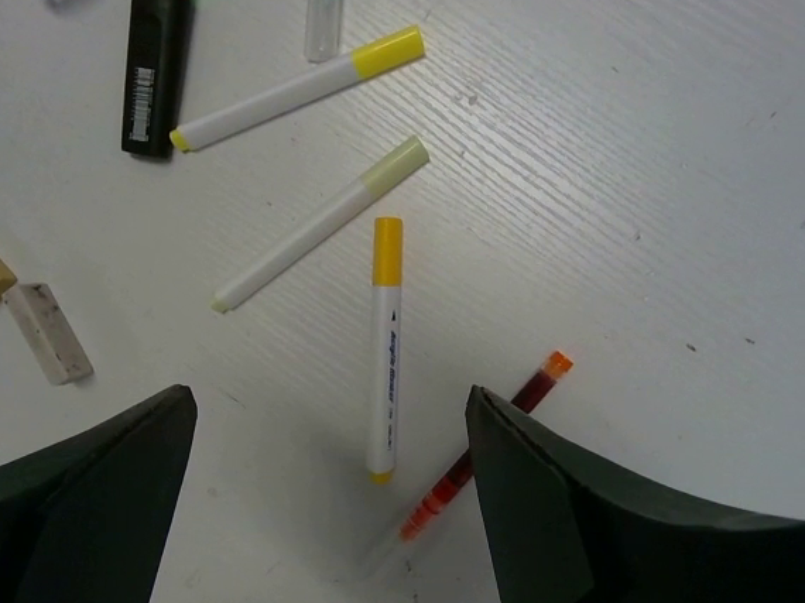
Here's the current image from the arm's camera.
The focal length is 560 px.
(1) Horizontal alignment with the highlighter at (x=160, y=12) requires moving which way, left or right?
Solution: The answer is left.
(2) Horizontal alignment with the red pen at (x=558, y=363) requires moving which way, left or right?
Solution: The answer is right.
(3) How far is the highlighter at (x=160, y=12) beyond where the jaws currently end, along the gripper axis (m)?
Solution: I'd say 0.186 m.
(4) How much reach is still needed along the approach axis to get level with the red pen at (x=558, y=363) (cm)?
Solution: 6.1 cm or so.
